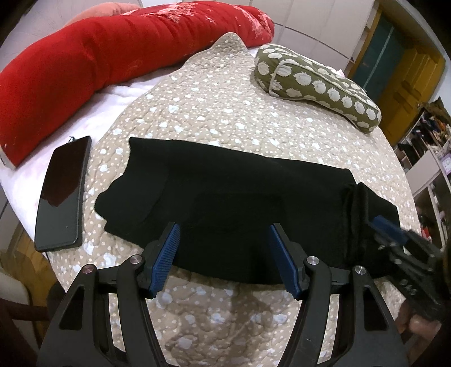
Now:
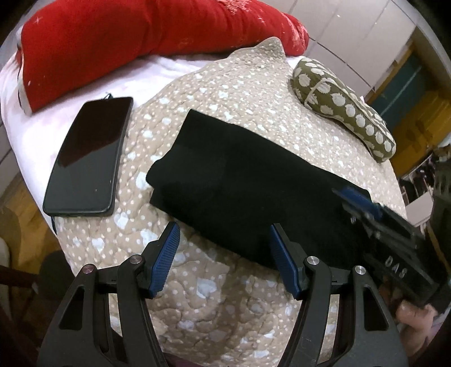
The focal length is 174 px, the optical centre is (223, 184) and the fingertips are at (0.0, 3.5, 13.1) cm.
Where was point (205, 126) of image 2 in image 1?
[141, 150]
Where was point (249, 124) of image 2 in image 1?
[201, 132]
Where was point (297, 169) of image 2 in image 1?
[247, 170]
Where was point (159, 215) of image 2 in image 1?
[116, 239]
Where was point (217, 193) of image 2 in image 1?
[151, 214]
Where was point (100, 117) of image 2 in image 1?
[65, 161]
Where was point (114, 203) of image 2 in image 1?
[81, 234]
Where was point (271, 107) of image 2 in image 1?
[227, 106]
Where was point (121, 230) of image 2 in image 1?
[90, 256]
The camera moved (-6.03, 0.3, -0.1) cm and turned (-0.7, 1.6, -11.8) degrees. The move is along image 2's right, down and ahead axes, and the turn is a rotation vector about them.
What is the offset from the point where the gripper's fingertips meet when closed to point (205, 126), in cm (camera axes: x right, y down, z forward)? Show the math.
Match in image 1: (141, 150)
Lens distortion: too large to triangulate
Estimated depth ≈ 16.8 cm
Right of the camera ≈ -1.8 cm
Down from the camera ≈ -5.8 cm
From the fingertips = (right, down, depth) - fingertips = (-1.8, -5.8, 16.8) - (0.0, 3.5, 13.1) = (-1.8, -9.3, 3.7) cm
Between the fingers? no
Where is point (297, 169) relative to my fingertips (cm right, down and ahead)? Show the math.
Match in image 1: (247, 170)
Lens distortion: too large to triangulate
Estimated depth ≈ 18.2 cm
Right of the camera ≈ 8.3 cm
Down from the camera ≈ -1.7 cm
From the fingertips = (right, down, depth) - fingertips = (8.3, -1.7, 18.2) - (0.0, 3.5, 13.1) = (8.3, -5.2, 5.1) cm
Between the fingers? no
